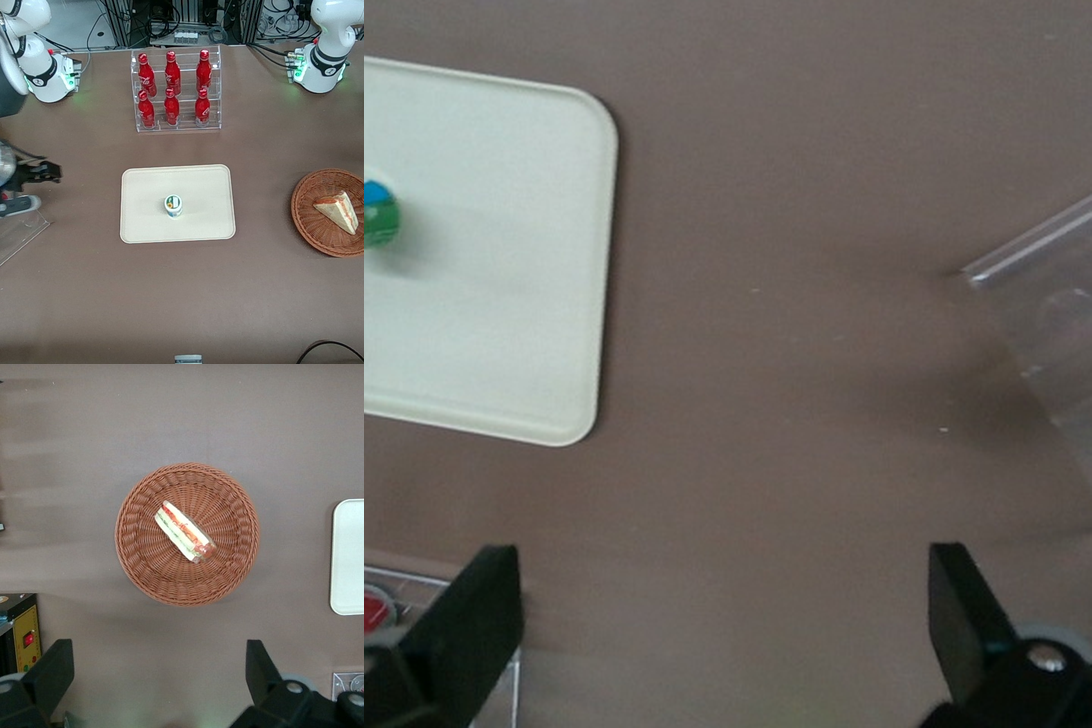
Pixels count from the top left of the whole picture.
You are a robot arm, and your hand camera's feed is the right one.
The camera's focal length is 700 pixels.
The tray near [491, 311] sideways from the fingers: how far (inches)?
To be in line with the tray near [491, 311], the fingertips should slide 7.9 in left.
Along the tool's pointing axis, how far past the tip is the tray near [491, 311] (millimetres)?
For the fingertips to be even with the tray near [491, 311], the arm must advance 365 mm.
